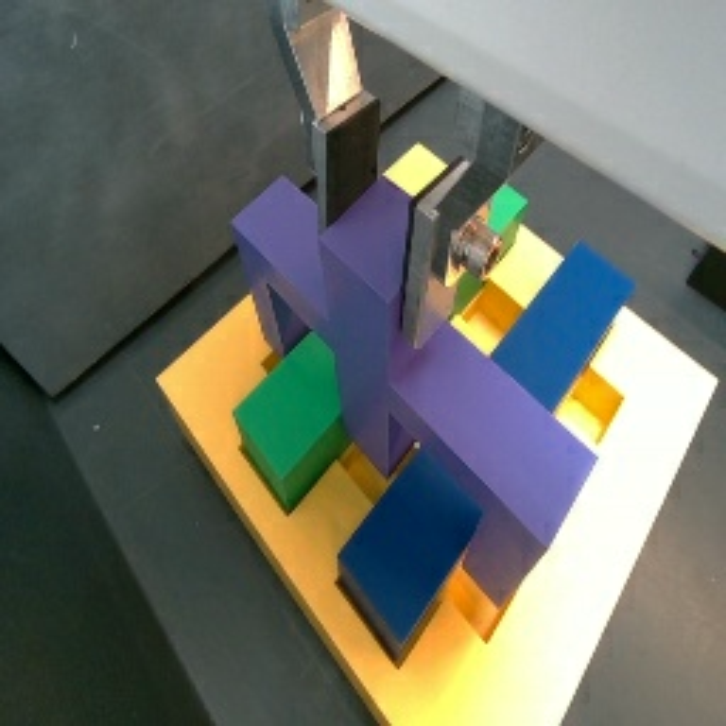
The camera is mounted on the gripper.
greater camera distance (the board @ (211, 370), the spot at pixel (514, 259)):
spot at pixel (514, 259)
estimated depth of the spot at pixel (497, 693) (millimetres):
187
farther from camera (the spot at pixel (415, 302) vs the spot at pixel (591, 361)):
spot at pixel (591, 361)
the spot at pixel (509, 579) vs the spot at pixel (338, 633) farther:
spot at pixel (338, 633)
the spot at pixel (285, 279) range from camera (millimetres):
188
